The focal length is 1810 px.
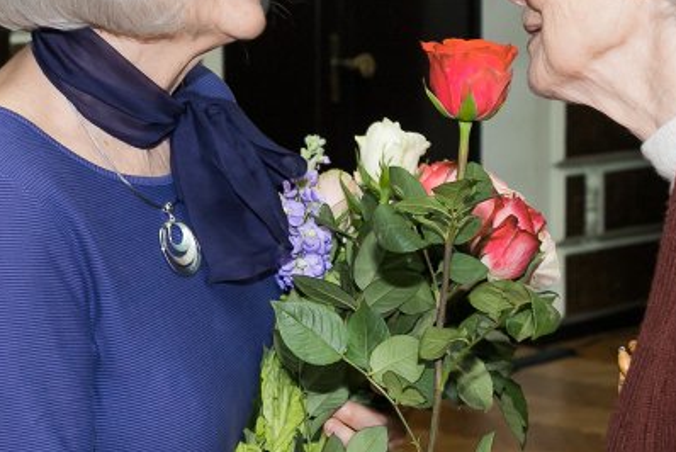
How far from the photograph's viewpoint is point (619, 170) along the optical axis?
7.58 meters

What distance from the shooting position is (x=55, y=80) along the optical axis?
69.2 inches

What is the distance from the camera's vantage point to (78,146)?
1742mm

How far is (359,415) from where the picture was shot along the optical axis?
182cm

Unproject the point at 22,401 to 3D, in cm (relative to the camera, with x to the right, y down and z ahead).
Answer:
(-27, 15, 157)

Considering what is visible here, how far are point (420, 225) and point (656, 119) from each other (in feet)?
0.82

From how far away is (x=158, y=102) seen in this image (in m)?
1.79

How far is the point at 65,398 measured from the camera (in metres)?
1.60

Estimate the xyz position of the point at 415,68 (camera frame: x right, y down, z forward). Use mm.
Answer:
(297, -604, 6928)

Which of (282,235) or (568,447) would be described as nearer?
(282,235)

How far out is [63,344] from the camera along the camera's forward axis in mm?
1607

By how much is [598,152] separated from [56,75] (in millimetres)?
5833

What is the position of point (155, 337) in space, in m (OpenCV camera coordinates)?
(-0.17, 0.11, 1.72)

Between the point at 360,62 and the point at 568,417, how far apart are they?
1495mm

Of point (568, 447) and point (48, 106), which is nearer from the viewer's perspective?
point (48, 106)

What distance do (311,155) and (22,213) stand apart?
1.19 feet

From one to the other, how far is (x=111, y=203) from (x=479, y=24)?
5.48 metres

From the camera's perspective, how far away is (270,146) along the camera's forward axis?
1.90 m

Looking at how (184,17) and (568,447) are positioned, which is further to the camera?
(568,447)

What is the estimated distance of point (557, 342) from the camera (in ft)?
24.1

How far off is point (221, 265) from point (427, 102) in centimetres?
515
